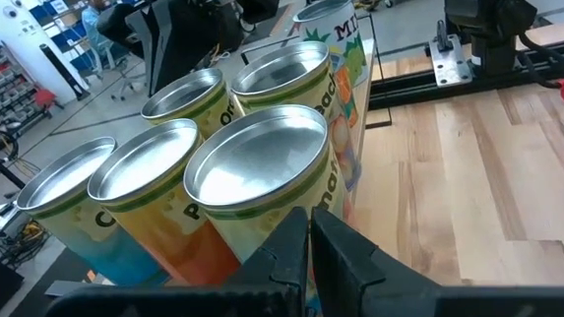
### Could you estimate how far the surface at (241, 79) is from the camera (inches)? Roughly is fine. Write numbers in words.
nine inches

### For this image, is the camera closer to the surface at (464, 97) or not, when compared with the surface at (64, 53)? Yes or no?
yes

### The surface at (251, 162) closer than 10 inches to the lens? Yes or no?
yes

